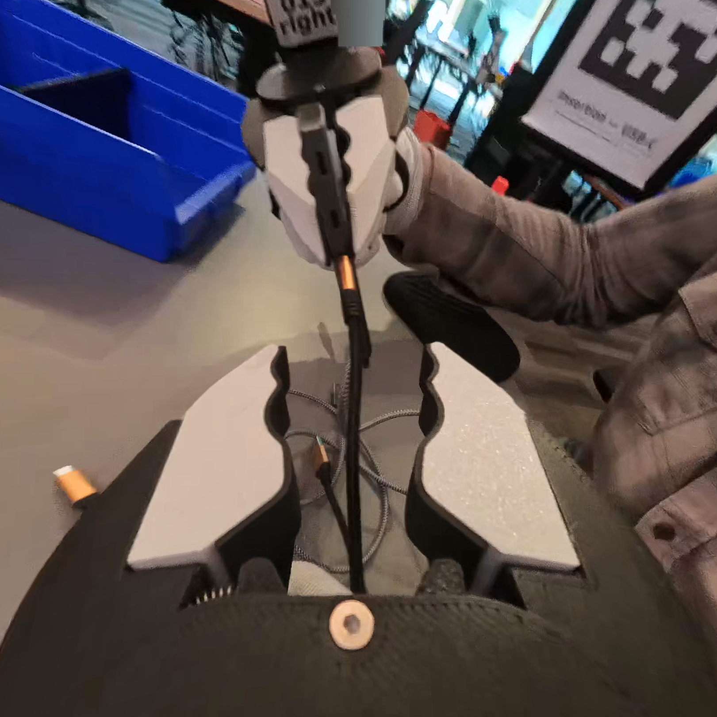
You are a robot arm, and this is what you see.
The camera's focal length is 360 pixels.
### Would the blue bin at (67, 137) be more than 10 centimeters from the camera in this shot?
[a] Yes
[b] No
a

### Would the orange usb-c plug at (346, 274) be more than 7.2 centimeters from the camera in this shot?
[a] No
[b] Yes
b

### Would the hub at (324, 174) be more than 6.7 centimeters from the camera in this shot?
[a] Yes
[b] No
a

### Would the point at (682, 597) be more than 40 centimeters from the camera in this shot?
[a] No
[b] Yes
a

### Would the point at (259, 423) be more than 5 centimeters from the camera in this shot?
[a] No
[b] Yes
b

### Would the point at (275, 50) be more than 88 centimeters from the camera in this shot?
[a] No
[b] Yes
b

